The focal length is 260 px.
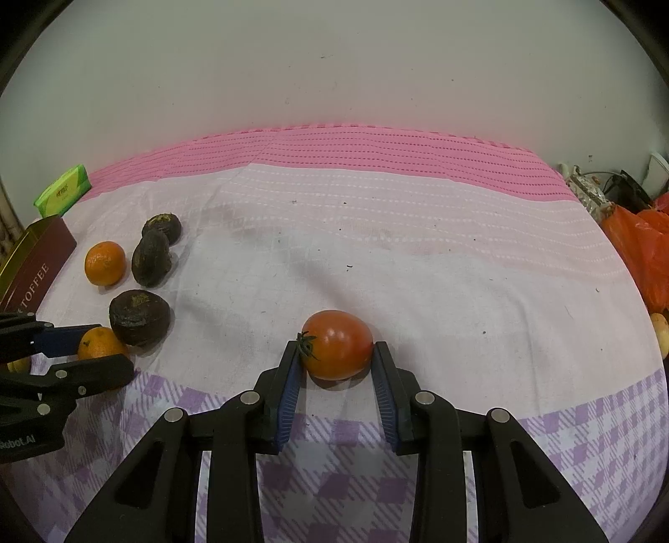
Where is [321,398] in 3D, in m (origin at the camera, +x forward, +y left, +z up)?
(0.114, 0.007, -0.055)

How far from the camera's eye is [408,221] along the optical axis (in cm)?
20.0

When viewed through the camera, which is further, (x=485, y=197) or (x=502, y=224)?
(x=485, y=197)

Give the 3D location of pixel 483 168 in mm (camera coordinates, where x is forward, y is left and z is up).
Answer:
(279, -197, 153)

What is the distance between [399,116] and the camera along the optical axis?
33.4 cm

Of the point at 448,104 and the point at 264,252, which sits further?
the point at 448,104

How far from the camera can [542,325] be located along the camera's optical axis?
0.439 feet

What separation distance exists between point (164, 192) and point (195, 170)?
56mm

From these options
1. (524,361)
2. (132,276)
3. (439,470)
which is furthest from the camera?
(132,276)

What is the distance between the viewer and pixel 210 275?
0.159m

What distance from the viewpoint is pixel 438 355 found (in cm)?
12.7

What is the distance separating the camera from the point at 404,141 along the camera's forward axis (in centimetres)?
31.1

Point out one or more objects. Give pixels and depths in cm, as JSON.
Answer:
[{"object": "small red tomato", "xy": [337, 344], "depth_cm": 10.3}]

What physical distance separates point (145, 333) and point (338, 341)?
0.106 m

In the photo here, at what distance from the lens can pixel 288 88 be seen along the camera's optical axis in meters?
0.311

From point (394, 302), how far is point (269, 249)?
0.092 meters

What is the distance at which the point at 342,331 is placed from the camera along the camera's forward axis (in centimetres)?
10.7

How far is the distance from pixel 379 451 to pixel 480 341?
8.4 cm
